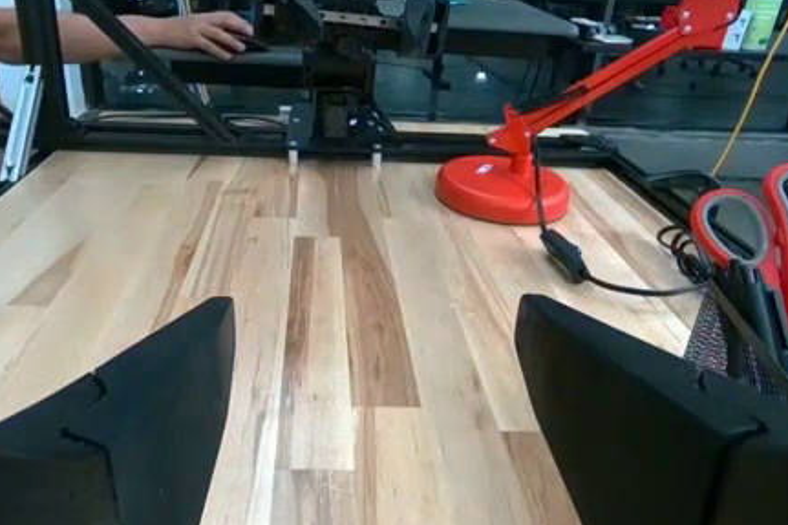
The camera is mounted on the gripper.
From the wrist camera view, how far is the red-handled scissors from the fingertips (mm)? Answer: ~308 millimetres.
